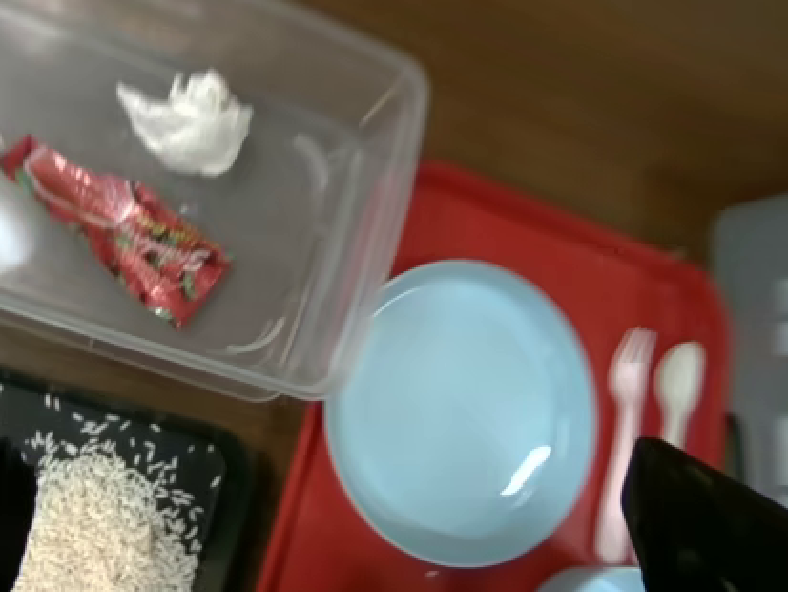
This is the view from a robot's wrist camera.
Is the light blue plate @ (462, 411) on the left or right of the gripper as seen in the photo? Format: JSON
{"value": "right"}
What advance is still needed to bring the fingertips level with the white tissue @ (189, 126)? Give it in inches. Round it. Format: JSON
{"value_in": 11}
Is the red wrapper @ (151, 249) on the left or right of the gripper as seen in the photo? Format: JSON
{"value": "left"}
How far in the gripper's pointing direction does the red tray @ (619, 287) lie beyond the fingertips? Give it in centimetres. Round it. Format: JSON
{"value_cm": 33}
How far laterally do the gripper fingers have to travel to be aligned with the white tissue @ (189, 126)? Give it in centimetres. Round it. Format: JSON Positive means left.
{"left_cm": 8}
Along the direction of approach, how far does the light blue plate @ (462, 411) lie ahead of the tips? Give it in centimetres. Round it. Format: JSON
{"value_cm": 24}
